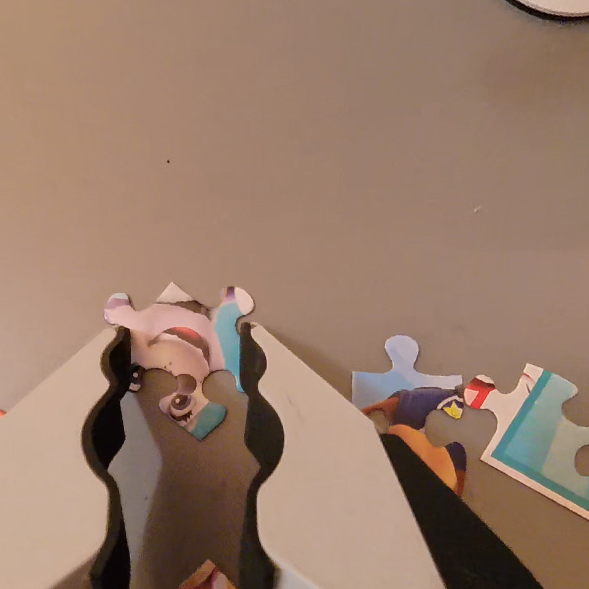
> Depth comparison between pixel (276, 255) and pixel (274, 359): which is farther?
pixel (276, 255)
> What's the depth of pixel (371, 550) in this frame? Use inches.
around 2.8 in
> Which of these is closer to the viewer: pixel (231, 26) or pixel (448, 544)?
pixel (448, 544)
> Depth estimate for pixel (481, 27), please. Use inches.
around 7.7 in
